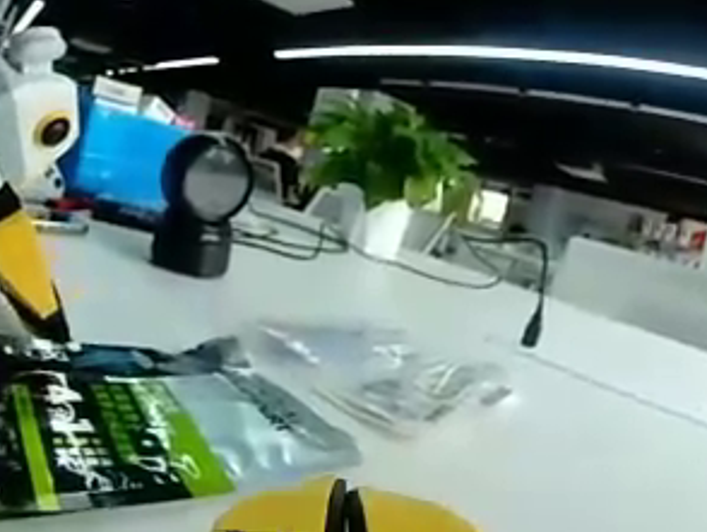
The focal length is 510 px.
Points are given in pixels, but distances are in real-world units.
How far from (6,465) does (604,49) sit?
14.530 feet

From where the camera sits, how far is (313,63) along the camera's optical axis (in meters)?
5.252

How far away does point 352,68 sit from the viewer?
205.99 inches

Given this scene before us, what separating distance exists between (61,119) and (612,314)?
111.7 centimetres

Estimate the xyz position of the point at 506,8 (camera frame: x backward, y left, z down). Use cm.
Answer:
(-352.9, -120.1, -202.2)

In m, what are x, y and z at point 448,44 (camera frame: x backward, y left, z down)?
(-4.089, -0.823, -1.919)

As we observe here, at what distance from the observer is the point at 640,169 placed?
16.056ft

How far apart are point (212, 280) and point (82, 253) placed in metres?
0.129

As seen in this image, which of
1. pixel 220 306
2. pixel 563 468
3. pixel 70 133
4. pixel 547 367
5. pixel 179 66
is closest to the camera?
pixel 563 468

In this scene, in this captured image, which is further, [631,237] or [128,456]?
[631,237]

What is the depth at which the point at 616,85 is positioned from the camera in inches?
165.47

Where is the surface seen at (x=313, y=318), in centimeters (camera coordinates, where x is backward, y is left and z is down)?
(-44.4, 3.5, 4.6)

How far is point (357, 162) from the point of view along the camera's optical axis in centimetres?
96.5

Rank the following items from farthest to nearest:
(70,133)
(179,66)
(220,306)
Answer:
(179,66) → (220,306) → (70,133)

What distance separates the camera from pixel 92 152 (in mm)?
696

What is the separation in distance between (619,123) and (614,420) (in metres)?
5.228

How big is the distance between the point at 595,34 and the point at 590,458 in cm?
408.1

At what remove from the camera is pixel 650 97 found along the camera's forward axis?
13.440 feet

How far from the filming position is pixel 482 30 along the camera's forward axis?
4017mm

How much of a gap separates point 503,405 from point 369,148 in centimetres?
70.4

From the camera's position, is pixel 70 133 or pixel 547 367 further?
pixel 547 367

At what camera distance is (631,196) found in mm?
4870

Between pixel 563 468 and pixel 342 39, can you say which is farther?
pixel 342 39
